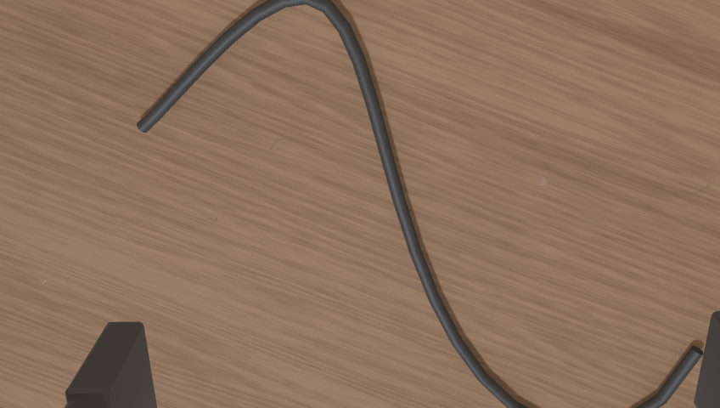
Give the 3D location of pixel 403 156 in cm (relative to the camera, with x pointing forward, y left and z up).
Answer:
(20.2, -1.3, 1.4)

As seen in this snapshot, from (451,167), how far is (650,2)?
2.65 inches

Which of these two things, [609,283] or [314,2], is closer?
[314,2]

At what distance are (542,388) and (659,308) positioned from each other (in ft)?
0.154

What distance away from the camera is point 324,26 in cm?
18.9

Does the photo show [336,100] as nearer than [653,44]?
No

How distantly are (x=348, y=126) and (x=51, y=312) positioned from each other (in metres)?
0.134

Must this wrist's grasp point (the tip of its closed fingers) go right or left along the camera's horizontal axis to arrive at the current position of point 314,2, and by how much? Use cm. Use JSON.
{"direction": "left", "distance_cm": 2.3}

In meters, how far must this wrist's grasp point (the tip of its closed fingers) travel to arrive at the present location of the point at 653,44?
0.112

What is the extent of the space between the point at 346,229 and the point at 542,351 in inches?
2.97

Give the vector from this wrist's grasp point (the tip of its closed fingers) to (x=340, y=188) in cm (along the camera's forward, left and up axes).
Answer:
(9.4, 1.7, 3.1)

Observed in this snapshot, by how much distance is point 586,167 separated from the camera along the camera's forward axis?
194 mm

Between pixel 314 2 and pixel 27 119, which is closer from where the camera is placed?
pixel 314 2

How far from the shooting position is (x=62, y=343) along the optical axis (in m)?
0.256

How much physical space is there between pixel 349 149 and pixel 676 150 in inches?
3.57

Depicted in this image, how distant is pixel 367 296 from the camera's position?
0.738ft

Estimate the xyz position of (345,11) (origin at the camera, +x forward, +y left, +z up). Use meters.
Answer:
(0.186, 0.004, 0.052)

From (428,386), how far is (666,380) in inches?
3.01

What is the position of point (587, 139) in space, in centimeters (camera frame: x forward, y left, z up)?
(19.1, -6.3, 1.8)

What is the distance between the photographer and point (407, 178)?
20.5cm

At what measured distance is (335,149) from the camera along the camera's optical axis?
20.4cm

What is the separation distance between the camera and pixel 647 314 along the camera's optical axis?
21.2 cm

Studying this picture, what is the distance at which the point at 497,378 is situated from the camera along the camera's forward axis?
23.1cm

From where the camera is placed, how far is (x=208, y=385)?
9.96 inches
